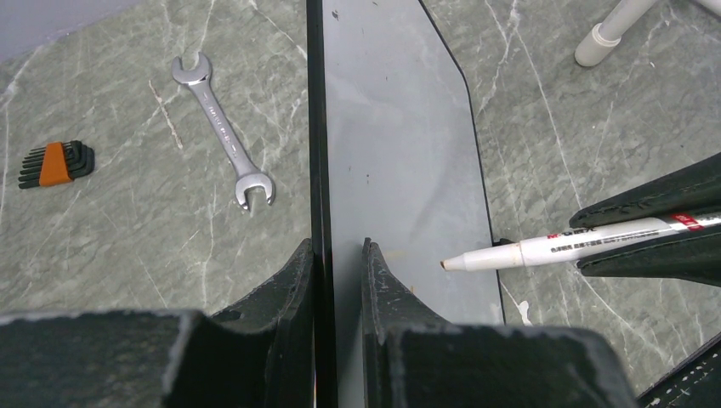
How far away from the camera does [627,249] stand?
10.9 cm

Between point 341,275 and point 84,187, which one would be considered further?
point 84,187

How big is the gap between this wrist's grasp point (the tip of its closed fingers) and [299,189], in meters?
0.273

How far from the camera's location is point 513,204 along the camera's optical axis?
0.414 metres

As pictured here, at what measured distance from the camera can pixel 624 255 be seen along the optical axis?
0.110 m

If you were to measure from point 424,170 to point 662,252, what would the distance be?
0.457ft

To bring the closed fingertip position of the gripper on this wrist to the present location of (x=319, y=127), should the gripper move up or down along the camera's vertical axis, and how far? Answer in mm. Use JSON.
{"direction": "up", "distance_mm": 47}

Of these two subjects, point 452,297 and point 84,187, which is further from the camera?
point 84,187

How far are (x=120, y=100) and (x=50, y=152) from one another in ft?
0.311

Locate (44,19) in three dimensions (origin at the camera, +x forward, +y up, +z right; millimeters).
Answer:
(445, 229, -385)

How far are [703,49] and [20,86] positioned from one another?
0.864m

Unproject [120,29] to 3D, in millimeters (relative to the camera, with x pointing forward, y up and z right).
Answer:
(467, 228, -308)

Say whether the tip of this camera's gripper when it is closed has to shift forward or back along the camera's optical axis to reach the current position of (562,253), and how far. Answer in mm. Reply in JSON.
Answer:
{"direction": "back", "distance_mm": 26}

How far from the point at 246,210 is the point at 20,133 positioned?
0.945 ft

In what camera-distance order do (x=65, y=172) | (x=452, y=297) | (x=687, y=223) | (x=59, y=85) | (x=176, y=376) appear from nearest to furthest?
(x=176, y=376), (x=687, y=223), (x=452, y=297), (x=65, y=172), (x=59, y=85)

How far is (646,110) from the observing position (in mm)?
449

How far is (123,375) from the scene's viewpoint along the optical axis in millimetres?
31

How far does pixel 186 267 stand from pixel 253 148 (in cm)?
15.0

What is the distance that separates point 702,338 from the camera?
37.8 centimetres

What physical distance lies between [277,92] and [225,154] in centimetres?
9.9

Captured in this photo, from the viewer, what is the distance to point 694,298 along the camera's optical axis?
0.389 meters

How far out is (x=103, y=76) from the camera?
0.448 m

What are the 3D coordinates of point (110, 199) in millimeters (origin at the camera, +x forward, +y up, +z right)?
(406, 8, -277)

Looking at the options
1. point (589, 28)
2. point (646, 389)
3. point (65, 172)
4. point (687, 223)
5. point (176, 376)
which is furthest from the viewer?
point (589, 28)

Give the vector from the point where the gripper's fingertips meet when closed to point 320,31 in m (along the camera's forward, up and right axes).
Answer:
(0.002, 0.090, -0.010)

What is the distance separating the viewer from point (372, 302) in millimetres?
86

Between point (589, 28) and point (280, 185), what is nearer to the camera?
point (280, 185)
